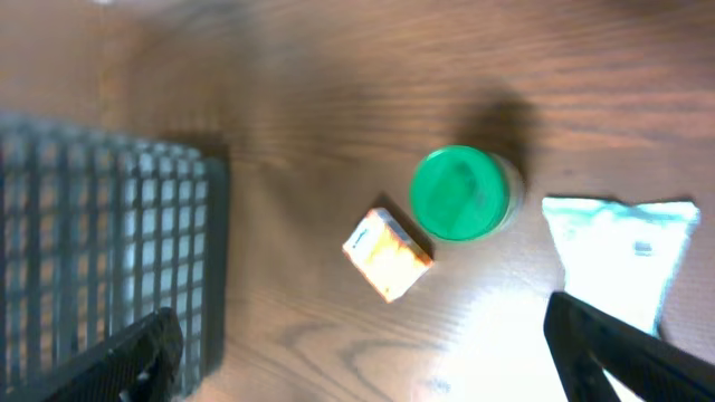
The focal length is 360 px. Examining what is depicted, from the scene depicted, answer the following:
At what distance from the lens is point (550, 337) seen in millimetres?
88

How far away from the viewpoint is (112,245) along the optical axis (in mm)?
363

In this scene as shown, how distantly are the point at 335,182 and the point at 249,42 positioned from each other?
23.4 cm

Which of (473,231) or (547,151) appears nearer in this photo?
(473,231)

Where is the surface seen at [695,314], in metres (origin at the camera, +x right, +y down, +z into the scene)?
(0.227, 0.076, 0.239)

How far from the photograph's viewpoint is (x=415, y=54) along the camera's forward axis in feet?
1.138

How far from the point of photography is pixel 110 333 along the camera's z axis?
37.2cm

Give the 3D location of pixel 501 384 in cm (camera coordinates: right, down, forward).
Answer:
(12.6, 15.9, 30.9)

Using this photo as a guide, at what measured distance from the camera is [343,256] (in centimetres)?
40.0

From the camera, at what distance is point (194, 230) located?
45.0cm

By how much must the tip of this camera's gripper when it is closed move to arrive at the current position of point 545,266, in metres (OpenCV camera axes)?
(0.153, 0.019, 0.194)

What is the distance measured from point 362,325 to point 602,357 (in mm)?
337

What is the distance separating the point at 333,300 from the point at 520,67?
297mm

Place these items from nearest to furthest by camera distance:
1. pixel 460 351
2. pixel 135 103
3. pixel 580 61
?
1. pixel 580 61
2. pixel 460 351
3. pixel 135 103

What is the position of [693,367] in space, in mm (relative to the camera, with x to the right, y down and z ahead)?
(57, 28, 61)

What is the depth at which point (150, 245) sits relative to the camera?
15.73 inches

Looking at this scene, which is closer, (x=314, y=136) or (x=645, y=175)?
(x=645, y=175)

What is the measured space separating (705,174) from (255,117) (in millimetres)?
440

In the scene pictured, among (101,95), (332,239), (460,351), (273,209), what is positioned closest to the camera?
(460,351)

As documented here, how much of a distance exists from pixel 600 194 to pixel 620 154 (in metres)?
0.031

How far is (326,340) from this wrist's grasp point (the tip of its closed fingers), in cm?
34.7

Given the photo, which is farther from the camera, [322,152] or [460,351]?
[322,152]

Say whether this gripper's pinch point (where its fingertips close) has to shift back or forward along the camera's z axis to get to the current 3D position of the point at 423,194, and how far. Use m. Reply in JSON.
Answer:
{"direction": "forward", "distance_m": 0.162}

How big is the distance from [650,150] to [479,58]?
14.6 centimetres

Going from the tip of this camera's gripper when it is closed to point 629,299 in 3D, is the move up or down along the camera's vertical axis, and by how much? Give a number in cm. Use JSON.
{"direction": "down", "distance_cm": 3.8}

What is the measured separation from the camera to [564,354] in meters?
0.087

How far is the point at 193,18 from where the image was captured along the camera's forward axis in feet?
1.797
